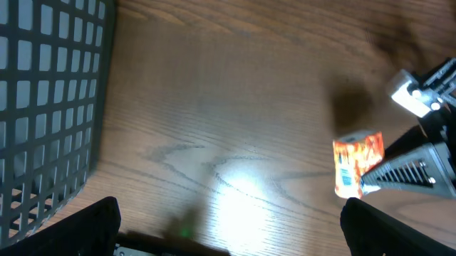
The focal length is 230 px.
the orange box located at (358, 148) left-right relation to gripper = right
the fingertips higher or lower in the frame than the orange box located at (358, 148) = lower
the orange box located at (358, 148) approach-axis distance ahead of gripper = 0.147 metres
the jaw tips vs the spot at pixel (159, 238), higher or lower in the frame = higher
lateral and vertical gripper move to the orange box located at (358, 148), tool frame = right 0.142 metres, then down 0.058 metres
